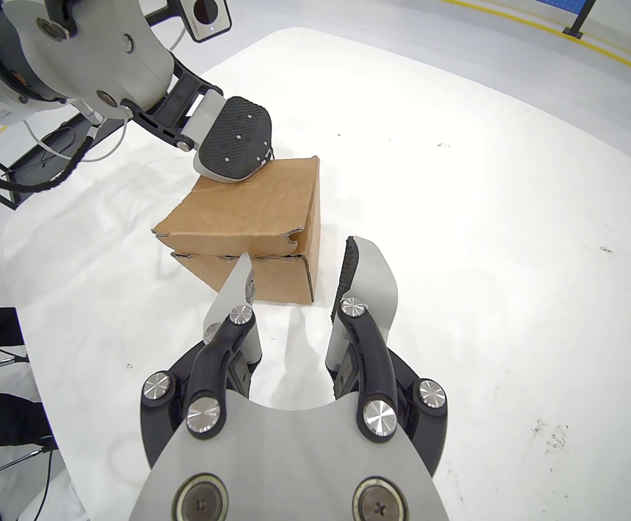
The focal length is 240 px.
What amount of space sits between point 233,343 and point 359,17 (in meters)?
2.454

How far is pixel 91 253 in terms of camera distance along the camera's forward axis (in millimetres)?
247

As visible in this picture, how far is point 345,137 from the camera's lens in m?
0.271

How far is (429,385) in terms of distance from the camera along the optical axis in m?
0.067

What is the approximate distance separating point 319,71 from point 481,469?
0.463 m

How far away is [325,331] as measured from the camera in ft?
0.601

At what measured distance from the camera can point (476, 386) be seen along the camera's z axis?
0.502 ft

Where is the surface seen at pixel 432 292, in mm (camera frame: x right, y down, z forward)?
(103, 33, 185)

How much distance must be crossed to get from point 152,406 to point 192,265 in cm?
9.1

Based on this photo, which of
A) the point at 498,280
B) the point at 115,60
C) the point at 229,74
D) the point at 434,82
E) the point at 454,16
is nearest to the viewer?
the point at 115,60

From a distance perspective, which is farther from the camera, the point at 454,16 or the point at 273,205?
the point at 454,16

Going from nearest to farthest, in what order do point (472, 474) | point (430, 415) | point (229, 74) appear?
1. point (430, 415)
2. point (472, 474)
3. point (229, 74)

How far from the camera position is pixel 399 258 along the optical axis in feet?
0.658

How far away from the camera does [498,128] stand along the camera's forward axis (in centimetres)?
25.0

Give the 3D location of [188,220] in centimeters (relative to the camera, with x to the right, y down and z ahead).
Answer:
(-6.1, -1.6, 12.5)

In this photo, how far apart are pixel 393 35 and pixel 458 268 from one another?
2061 millimetres

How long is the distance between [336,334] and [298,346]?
0.347 ft

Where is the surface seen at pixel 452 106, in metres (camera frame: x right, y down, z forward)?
(0.184, -0.177, 0.273)

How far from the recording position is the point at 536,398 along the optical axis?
14.3cm

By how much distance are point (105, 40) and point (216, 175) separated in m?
0.078

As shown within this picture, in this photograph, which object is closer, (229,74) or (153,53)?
(153,53)

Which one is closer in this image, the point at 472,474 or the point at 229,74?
the point at 472,474

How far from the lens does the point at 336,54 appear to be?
1.159 ft
